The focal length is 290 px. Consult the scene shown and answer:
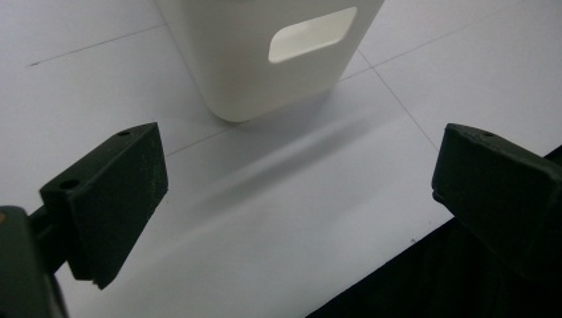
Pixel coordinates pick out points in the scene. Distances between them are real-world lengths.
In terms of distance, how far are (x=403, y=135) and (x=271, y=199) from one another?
3.72 inches

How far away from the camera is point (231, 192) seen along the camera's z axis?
15.7cm

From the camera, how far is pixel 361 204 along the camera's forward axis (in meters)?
0.162

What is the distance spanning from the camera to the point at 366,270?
5.85 inches

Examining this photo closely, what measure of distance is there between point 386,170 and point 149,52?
16.8cm

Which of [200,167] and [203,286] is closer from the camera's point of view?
[203,286]

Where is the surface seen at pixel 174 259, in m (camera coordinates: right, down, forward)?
(-0.053, 0.049, 0.141)

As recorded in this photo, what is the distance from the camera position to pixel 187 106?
17.4 cm

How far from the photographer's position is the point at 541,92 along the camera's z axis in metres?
0.209

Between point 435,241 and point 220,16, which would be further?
point 435,241

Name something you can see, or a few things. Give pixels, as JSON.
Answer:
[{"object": "slot handle", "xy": [279, 53]}]

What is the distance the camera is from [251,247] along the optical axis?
14.7cm

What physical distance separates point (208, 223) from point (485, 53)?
0.771 feet

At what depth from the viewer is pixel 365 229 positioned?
0.157 metres

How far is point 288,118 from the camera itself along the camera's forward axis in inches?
7.03

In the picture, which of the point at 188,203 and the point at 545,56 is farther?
the point at 545,56

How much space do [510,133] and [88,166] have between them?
0.237m

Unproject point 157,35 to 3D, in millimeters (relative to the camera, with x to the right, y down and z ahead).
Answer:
(-84, -84, 193)
